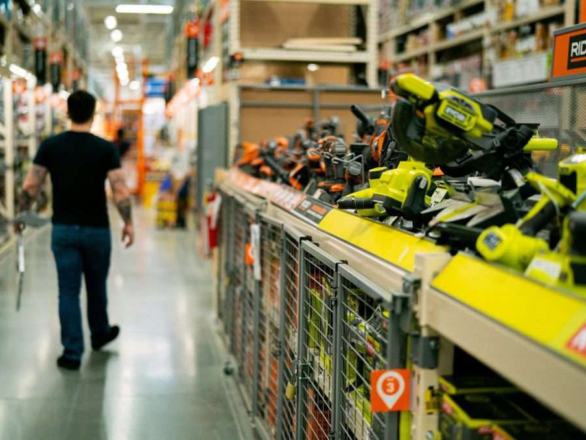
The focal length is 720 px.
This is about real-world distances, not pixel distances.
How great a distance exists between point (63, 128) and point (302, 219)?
15.1 m

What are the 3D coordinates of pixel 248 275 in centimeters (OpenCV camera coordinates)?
(-25, 31, 399)

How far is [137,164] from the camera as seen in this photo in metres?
23.3

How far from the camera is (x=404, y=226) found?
7.38 ft

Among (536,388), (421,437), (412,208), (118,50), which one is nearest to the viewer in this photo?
(536,388)

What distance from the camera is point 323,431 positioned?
2281mm

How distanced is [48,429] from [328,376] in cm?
205

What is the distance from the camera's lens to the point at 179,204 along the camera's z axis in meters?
13.4

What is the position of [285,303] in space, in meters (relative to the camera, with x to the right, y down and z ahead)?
(-0.03, 0.34, 2.95)

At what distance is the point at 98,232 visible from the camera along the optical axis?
4749 millimetres

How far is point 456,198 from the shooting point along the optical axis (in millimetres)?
1890

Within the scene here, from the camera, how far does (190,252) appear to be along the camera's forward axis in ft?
33.8

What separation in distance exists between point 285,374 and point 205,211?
4833 millimetres

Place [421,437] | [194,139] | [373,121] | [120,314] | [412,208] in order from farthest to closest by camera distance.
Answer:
[194,139] > [120,314] > [373,121] > [412,208] > [421,437]

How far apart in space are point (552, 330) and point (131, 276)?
24.4ft

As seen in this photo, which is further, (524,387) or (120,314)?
(120,314)

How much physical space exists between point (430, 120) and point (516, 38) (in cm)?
609

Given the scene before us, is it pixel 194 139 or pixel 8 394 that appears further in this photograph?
pixel 194 139

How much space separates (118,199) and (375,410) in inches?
141

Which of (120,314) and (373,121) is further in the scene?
(120,314)

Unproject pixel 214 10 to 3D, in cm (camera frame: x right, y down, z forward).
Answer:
(-100, -269, 926)

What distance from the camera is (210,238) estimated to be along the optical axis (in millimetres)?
5750

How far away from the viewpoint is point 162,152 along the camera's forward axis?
21.1 meters
